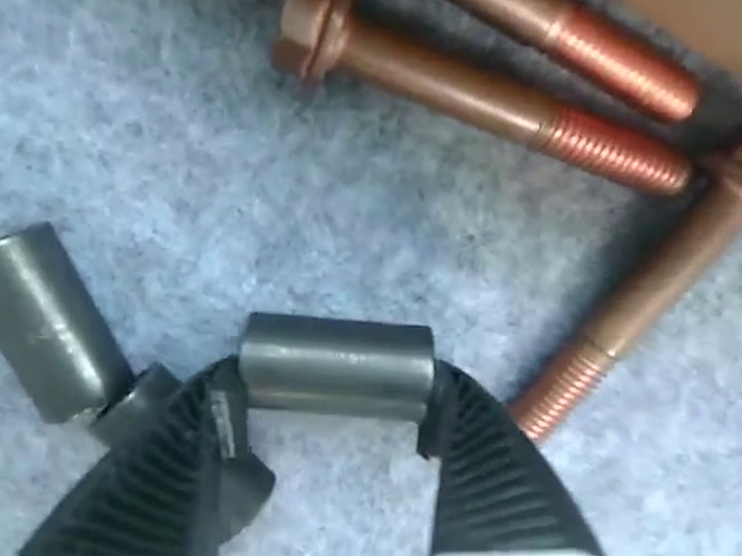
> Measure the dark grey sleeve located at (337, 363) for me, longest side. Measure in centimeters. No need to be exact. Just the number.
3
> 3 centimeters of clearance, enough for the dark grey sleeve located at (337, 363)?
yes
